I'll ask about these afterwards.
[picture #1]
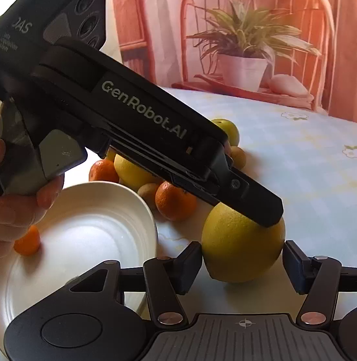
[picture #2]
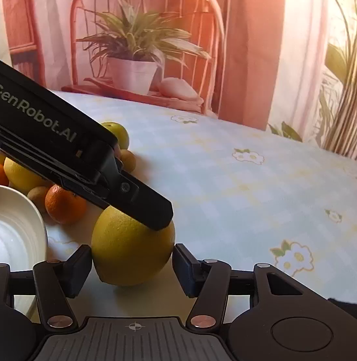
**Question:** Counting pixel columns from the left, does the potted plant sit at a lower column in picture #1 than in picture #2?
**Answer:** no

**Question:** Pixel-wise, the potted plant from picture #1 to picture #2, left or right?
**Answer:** left

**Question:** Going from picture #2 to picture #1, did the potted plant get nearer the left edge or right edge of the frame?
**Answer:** right edge

